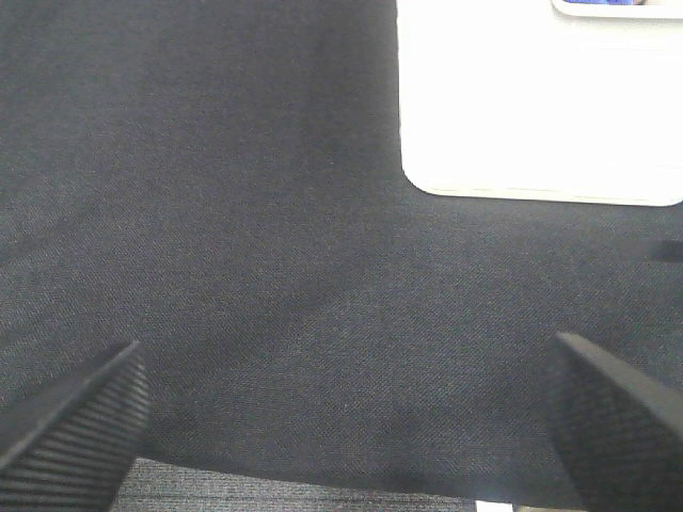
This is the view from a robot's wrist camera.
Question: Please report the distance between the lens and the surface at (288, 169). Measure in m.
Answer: Looking through the camera, the surface at (288, 169) is about 0.411 meters away.

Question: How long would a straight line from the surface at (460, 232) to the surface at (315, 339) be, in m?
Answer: The surface at (460, 232) and the surface at (315, 339) are 0.128 meters apart.

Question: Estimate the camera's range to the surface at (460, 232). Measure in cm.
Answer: Looking through the camera, the surface at (460, 232) is about 37.5 centimeters away.

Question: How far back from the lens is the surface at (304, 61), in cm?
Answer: The depth of the surface at (304, 61) is 48.0 centimeters.

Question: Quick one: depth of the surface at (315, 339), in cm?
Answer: The range from the camera to the surface at (315, 339) is 33.3 centimeters.

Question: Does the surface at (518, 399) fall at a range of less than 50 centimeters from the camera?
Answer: Yes

